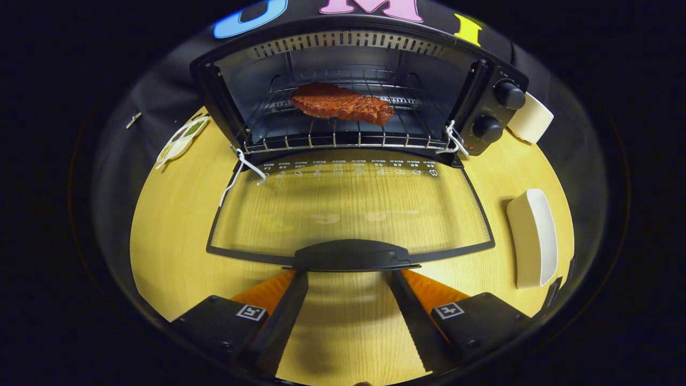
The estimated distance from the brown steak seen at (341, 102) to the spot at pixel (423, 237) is 16.4 centimetres.
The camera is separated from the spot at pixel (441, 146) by 16.4 centimetres.
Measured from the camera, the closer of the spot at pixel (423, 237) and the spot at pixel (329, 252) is the spot at pixel (329, 252).
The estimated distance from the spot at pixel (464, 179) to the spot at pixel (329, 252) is 19.0 centimetres.
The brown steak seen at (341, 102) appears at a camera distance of 13.5 centimetres.
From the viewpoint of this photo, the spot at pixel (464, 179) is 18.7 centimetres away.
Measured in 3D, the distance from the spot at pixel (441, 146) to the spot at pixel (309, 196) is 15.6 centimetres.
